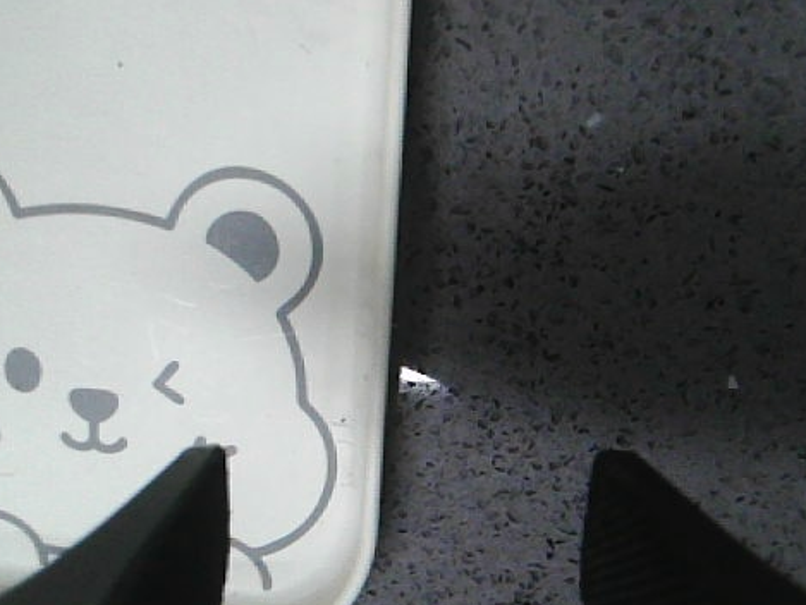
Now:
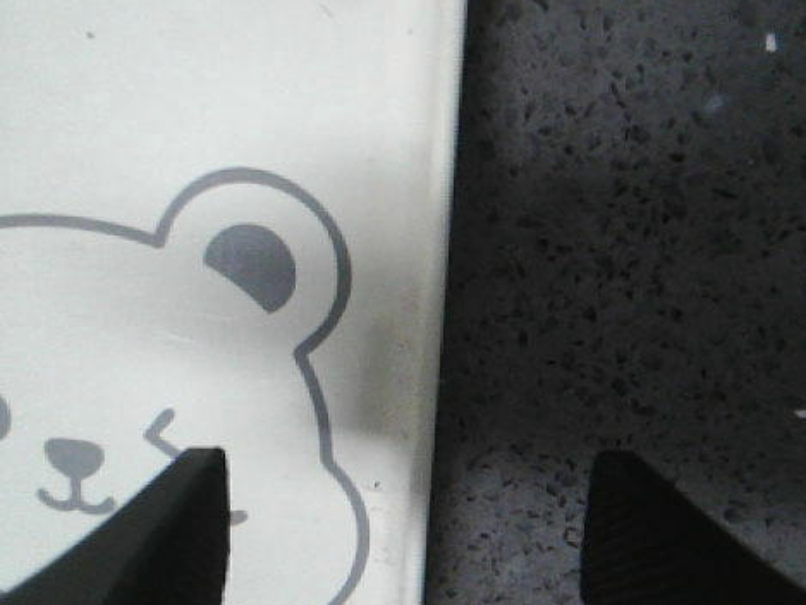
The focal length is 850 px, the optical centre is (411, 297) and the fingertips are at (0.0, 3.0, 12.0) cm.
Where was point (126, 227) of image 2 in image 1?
[143, 214]
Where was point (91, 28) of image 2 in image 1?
[121, 59]
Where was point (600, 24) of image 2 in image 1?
[509, 61]
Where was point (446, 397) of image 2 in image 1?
[398, 350]
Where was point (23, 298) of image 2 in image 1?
[56, 271]
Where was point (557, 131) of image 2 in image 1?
[480, 140]
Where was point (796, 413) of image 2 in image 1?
[666, 357]
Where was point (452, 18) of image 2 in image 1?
[398, 55]
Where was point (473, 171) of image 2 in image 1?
[417, 170]
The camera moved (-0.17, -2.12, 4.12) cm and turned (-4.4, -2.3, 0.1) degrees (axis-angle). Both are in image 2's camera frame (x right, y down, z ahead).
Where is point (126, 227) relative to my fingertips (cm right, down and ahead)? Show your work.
Same point in image 1: (143, 214)
Lens distortion: small
Corrected for the turn = (143, 214) rotated by (4.4, 2.3, -0.1) degrees = (177, 149)
Shift in y = 149 - 227 = -78 px
Pixels from centre = 149 - 297 = -148 px
Depth = (focal length · move down - pixels from centre · move ahead) / shift = (850 · (-2.12) - (-148) · 4.12) / (-78) = (-1802 - (-609.76)) / (-78) = -1192.24 / (-78) = 15.3 cm
Right of the camera = (x - centre x) · depth / focal length = (126 - 411) · 15.3 / 850 = -5.1 cm
Down from the camera = (y - centre y) · depth / focal length = (227 - 297) · 15.3 / 850 = -1.3 cm
From the fingertips = (right, down, depth) - fingertips = (-5.1, -1.3, 15.3) - (0.0, 3.0, 12.0) = (-5.1, -4.3, 3.3) cm
If I closed now, would that point be between the fingertips? no
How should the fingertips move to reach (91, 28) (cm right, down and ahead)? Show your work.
Same point in image 1: (121, 59)
Lens distortion: small
Corrected for the turn = (121, 59) rotated by (4.4, 2.3, -0.1) degrees = (151, -9)
Shift in x = 151 - 91 = 60 px
Pixels from centre = 151 - 411 = -260 px
Depth = (focal length · move right - pixels from centre · move ahead) / shift = (850 · (-0.17) - (-260) · 4.12) / 60 = (-144.5 - (-1071.2)) / 60 = 926.7 / 60 = 15.4 cm
Right of the camera = (x - centre x) · depth / focal length = (91 - 411) · 15.4 / 850 = -5.8 cm
Down from the camera = (y - centre y) · depth / focal length = (28 - 297) · 15.4 / 850 = -4.9 cm
From the fingertips = (right, down, depth) - fingertips = (-5.8, -4.9, 15.4) - (0.0, 3.0, 12.0) = (-5.8, -7.9, 3.4) cm
If I closed now, would that point be between the fingertips? no
